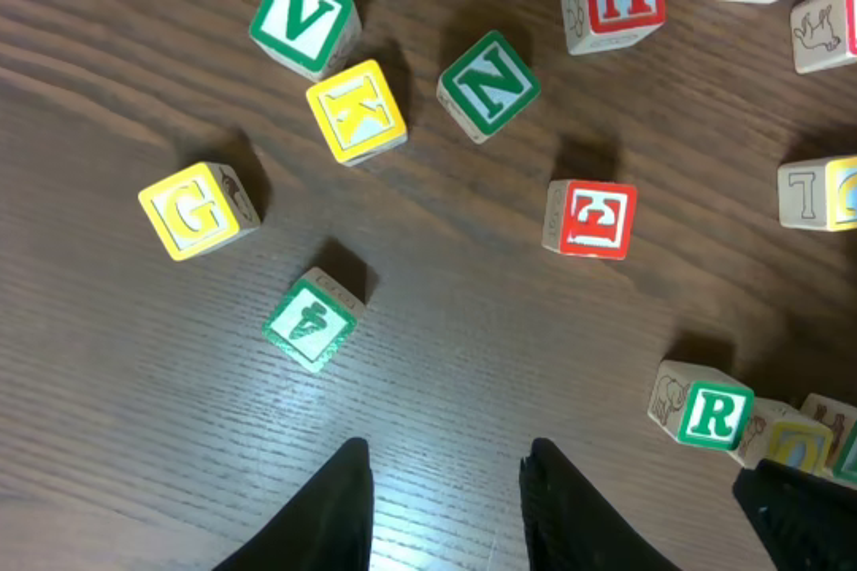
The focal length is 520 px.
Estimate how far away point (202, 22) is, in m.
0.22
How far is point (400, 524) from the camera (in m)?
0.26
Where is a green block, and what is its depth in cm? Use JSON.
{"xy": [491, 84], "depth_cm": 19.8}
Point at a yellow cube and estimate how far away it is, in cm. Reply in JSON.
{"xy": [353, 103], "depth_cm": 19.6}
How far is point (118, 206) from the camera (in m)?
0.23
